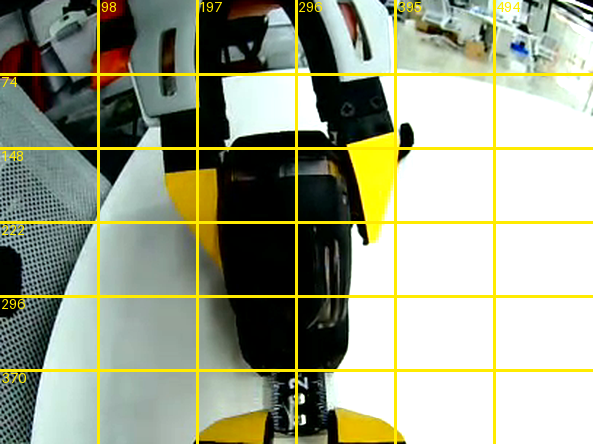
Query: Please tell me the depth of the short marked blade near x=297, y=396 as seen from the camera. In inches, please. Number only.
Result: 4.3
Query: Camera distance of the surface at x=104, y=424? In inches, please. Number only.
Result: 4.2
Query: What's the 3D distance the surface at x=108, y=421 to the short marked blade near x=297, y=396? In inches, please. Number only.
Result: 3.9
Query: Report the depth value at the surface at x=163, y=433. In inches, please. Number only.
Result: 4.2
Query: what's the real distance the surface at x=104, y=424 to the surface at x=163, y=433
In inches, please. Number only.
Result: 1.4
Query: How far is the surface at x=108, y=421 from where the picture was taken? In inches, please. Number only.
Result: 4.2
